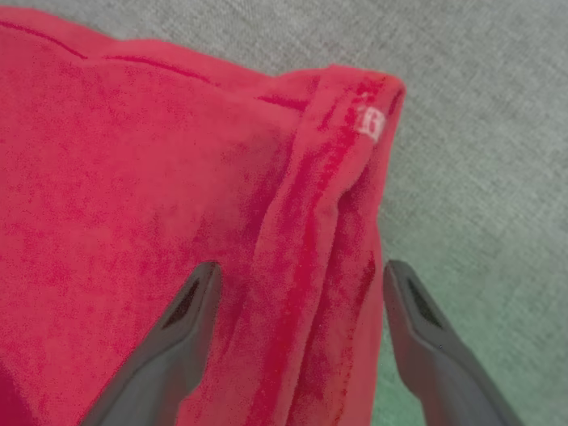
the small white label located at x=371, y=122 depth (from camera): 0.117m
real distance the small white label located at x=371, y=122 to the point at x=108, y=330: 0.100m
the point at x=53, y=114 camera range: 0.124m
